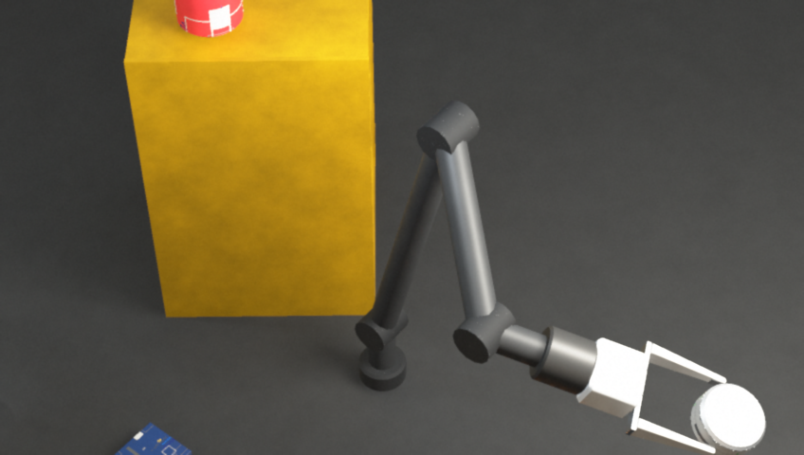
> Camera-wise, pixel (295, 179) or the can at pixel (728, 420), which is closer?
The can at pixel (728, 420)
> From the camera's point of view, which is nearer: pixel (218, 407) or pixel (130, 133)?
Pixel (218, 407)
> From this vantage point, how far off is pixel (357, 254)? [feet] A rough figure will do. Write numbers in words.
Eight feet
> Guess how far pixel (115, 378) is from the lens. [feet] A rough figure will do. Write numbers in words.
Eight feet
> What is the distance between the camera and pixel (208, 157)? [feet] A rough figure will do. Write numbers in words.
Eight feet
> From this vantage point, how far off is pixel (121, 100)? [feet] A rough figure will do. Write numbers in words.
Nine feet
